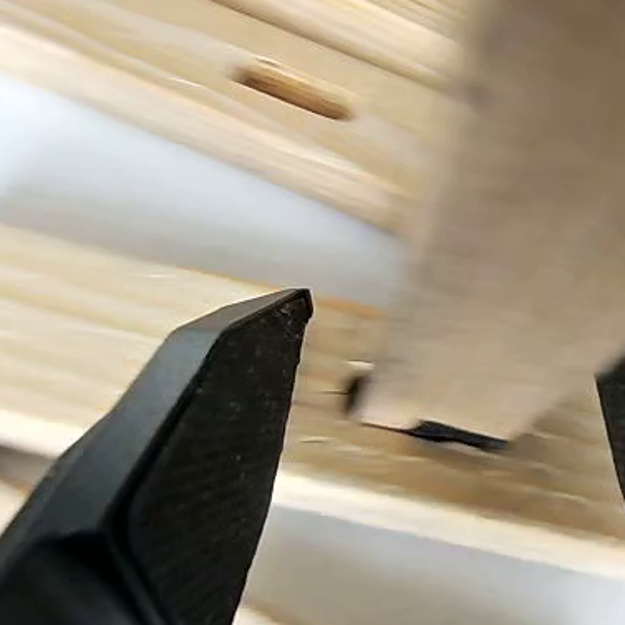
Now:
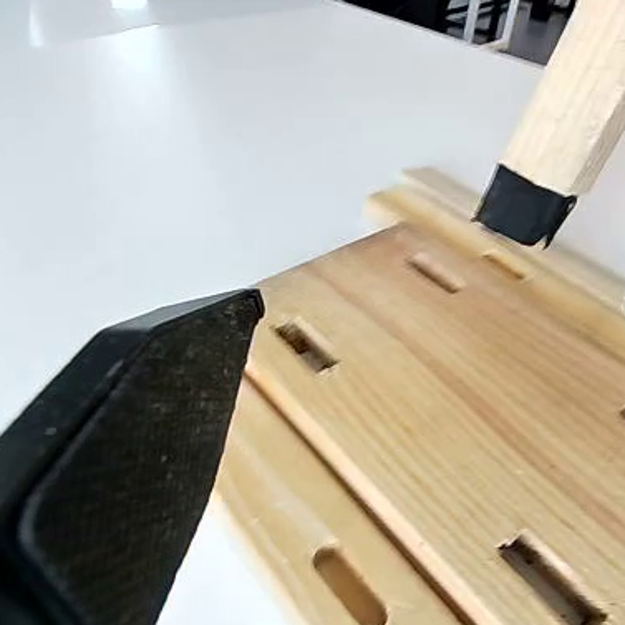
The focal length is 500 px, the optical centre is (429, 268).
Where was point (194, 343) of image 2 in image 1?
on the gripper
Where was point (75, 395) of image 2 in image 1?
on the gripper
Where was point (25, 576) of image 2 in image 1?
on the gripper
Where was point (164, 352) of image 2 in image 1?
on the gripper
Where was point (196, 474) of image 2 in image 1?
on the gripper
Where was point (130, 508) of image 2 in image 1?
on the gripper
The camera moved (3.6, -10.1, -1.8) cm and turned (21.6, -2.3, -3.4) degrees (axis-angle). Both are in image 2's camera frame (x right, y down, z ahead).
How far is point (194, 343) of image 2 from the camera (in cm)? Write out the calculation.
In image 1: it moves with the camera, so can't triangulate
Depth: about 7.6 cm
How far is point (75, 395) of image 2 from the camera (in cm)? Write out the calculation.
In image 1: it moves with the camera, so can't triangulate
Depth: about 5.9 cm
